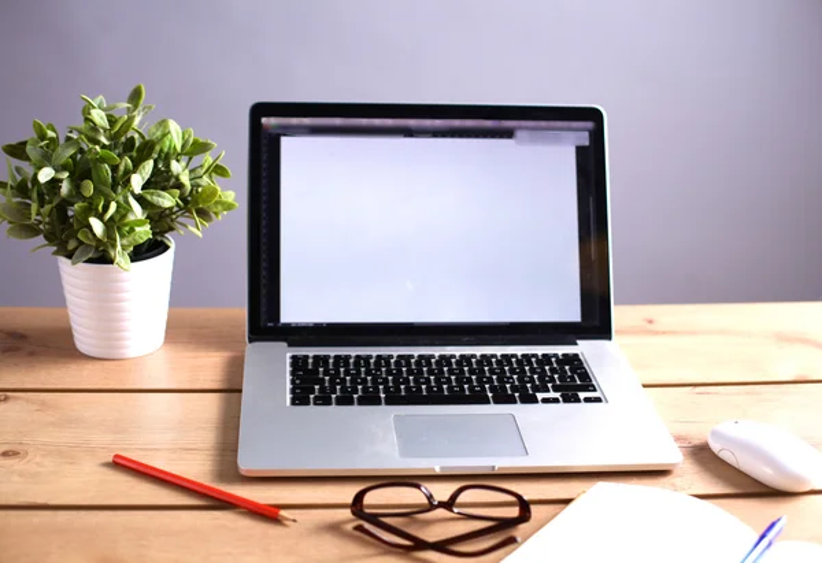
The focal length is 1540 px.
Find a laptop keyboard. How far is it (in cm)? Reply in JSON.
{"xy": [440, 378], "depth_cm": 139.1}
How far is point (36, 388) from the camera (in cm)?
138.2
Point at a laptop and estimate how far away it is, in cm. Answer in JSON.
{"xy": [434, 296], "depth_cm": 147.2}
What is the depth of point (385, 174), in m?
1.476
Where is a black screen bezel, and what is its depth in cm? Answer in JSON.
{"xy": [439, 332], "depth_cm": 146.8}
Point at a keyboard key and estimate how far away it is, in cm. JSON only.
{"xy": [436, 399], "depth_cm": 135.8}
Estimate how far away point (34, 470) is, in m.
1.252
